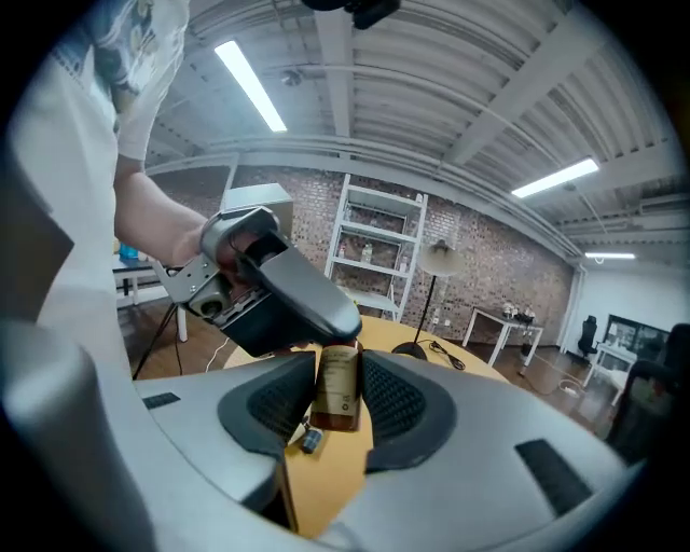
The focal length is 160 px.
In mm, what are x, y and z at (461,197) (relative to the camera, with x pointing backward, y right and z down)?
(-2250, 2045, -1250)

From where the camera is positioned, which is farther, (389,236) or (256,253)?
(389,236)

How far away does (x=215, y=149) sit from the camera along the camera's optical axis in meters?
2.20

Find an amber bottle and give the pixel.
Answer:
(337, 395)

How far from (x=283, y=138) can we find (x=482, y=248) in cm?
366.9

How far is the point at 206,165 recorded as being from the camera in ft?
8.31

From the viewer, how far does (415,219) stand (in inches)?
92.78

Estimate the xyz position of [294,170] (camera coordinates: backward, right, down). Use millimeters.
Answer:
(-2455, -783, -1709)

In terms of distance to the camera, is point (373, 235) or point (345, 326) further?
point (373, 235)

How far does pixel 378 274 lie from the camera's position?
2464 mm

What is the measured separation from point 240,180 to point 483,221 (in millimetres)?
4456

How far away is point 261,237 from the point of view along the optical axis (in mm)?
125

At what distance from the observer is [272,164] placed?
2453 mm

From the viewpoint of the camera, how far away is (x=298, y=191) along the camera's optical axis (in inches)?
97.39

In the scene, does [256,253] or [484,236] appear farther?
[484,236]

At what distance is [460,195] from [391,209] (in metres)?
1.35

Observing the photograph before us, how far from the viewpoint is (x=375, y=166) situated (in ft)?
7.61

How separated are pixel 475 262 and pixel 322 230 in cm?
263.9
